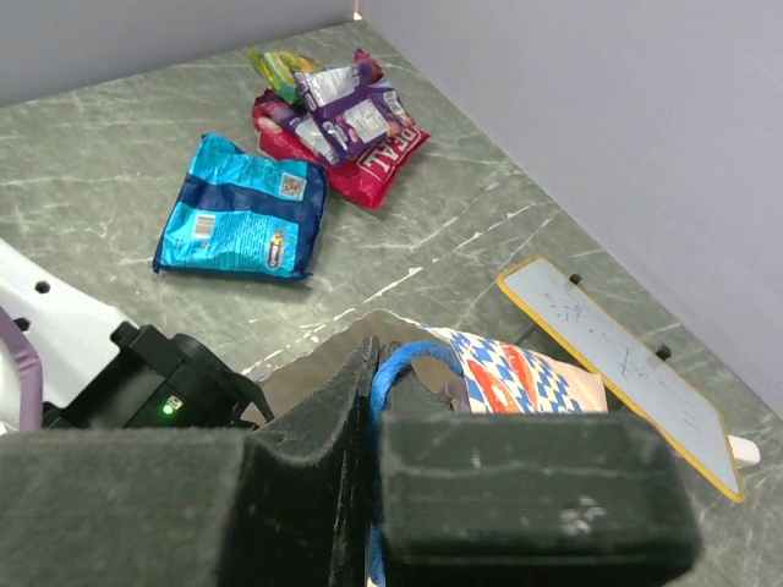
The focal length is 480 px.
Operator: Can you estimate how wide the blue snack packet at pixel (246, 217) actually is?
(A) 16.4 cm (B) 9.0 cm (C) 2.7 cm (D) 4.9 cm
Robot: (A)
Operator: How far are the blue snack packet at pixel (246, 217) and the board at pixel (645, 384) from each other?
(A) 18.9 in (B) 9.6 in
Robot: (A)
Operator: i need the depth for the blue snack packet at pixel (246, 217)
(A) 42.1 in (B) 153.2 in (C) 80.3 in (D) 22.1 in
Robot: (D)
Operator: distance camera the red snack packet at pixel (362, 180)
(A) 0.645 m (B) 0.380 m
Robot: (A)
